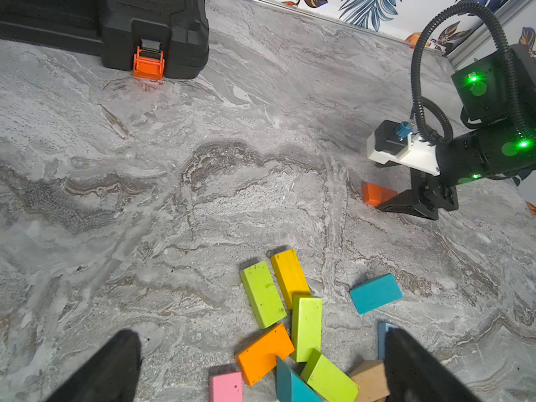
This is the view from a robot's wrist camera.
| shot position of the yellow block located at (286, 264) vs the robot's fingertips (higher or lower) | higher |
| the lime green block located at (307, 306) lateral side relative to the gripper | right |
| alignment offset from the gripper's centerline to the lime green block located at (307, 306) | right 4.9 centimetres, down 18.4 centimetres |
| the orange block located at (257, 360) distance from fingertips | 24.1 centimetres |
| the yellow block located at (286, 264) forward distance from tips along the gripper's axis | 21.4 centimetres |
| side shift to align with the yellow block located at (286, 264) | right 2.7 centimetres |
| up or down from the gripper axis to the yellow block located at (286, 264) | down |
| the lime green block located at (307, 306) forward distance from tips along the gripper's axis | 17.6 centimetres |
